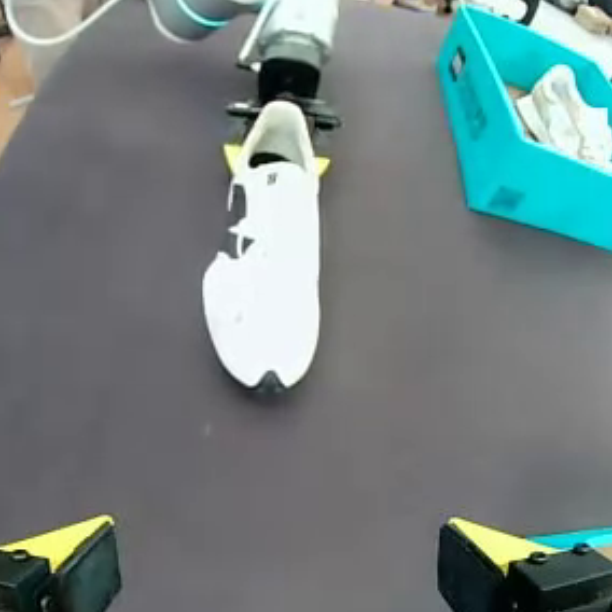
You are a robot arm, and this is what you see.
**I'm about to grab the white sneaker at (x=261, y=307). How wide is it? In millimeters, please. Tell me briefly.**
Close to 88 millimeters.

**Depth estimate for the white sneaker at (x=261, y=307), please. In millimeters, please. Tell me briefly.**
That's 382 millimeters.

